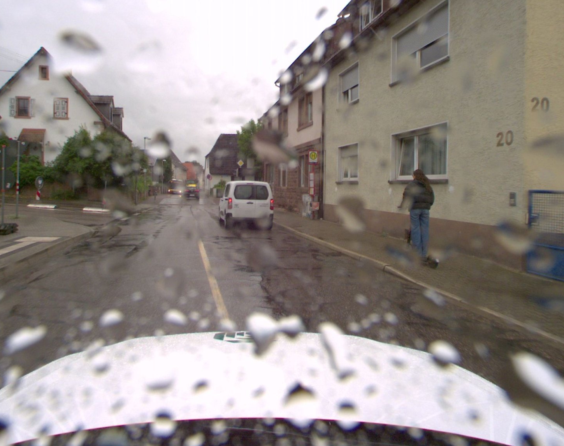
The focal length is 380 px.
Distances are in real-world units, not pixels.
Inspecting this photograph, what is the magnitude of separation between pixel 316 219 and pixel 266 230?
3936mm

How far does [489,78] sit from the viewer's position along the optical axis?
8010 millimetres

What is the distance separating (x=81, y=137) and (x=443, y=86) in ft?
78.2

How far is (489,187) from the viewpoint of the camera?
323 inches

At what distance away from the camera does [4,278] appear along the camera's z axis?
616 cm

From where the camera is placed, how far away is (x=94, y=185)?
86.7ft

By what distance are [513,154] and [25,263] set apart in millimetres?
9619

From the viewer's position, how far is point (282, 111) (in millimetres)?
23235

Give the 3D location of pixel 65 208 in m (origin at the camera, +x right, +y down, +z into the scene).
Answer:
(-12.15, -0.78, 19.80)

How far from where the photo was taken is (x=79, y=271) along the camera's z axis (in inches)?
264

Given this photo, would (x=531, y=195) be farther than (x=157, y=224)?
No

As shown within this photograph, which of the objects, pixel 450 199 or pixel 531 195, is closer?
pixel 531 195

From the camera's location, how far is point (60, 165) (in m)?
23.7

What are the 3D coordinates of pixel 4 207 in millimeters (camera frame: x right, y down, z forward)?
(-7883, -412, 9833)

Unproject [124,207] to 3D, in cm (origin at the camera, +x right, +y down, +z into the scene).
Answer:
(-1118, -110, 2544)

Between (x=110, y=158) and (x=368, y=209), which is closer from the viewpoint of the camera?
(x=368, y=209)

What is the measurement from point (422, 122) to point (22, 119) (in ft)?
94.5

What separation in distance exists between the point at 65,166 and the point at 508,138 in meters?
25.5

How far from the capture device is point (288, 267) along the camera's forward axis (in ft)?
24.4

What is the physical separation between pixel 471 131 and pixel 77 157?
79.5 feet

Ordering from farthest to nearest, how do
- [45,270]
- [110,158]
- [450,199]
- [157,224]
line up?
[110,158] > [157,224] > [450,199] > [45,270]

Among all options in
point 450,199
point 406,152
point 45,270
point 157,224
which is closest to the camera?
point 45,270

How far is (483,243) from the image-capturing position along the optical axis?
27.6 feet
